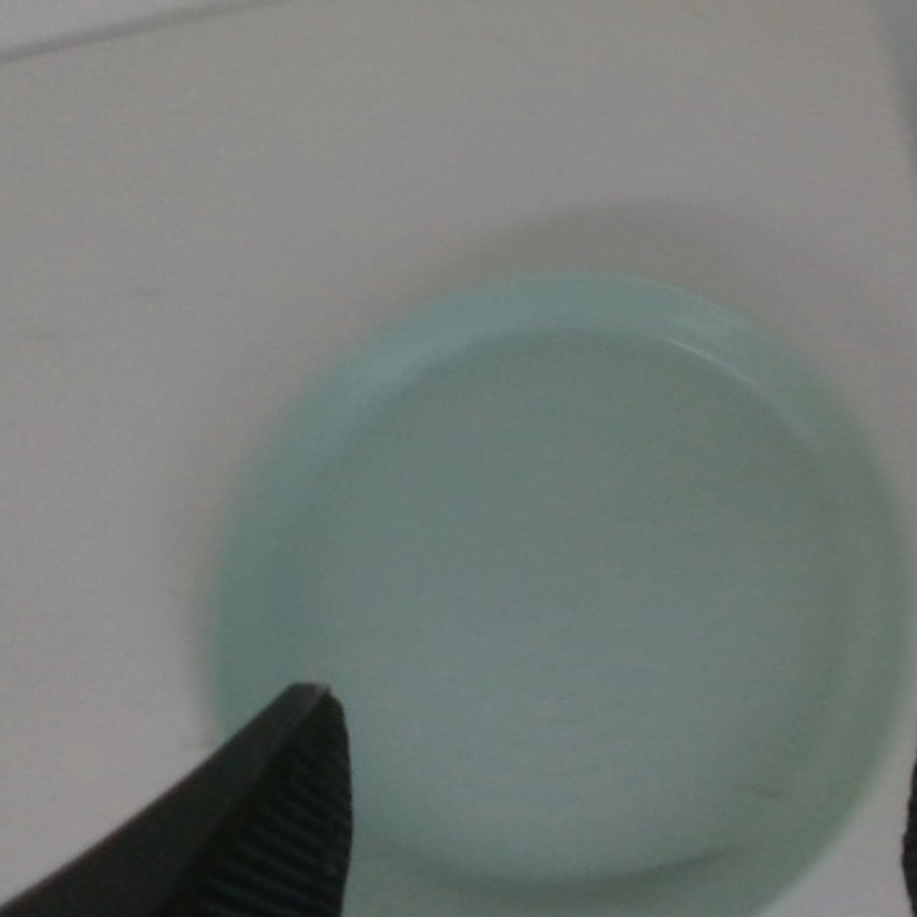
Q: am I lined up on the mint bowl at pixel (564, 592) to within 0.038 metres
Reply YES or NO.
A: NO.
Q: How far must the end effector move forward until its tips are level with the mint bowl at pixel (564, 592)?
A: 185 millimetres.
